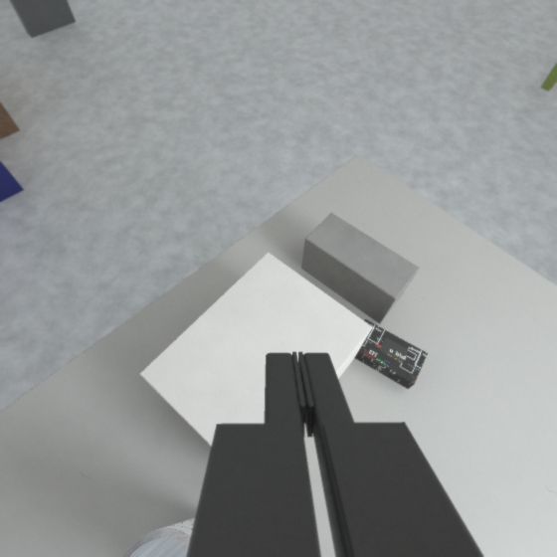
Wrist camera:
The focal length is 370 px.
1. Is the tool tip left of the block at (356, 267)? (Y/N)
Y.
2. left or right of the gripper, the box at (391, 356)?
Right.
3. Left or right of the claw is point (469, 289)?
Right.
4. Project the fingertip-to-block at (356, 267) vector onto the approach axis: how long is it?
About 24.7 cm.
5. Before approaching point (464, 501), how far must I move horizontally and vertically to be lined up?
16.3 cm right, 20.9 cm down.
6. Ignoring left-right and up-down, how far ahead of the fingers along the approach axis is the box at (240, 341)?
About 16.6 cm.
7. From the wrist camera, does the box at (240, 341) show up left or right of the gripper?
Left.
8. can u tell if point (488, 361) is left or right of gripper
Right.
